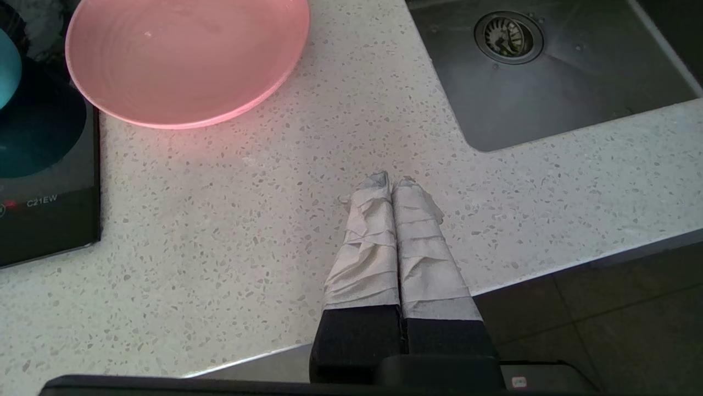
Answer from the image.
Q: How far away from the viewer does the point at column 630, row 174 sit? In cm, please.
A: 27.4 cm
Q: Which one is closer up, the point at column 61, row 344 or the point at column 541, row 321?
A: the point at column 61, row 344
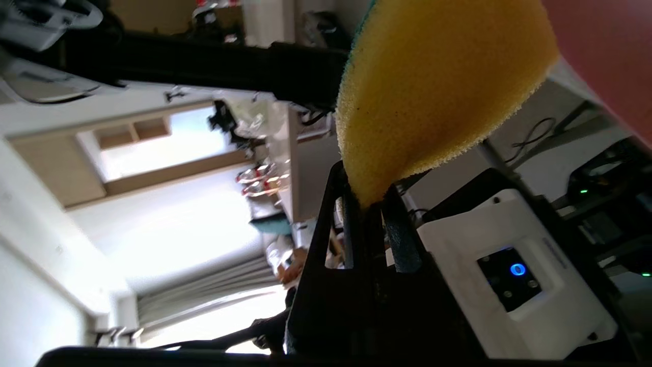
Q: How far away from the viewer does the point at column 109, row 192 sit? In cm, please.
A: 340.9 cm
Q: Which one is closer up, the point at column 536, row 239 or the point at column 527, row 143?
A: the point at column 536, row 239
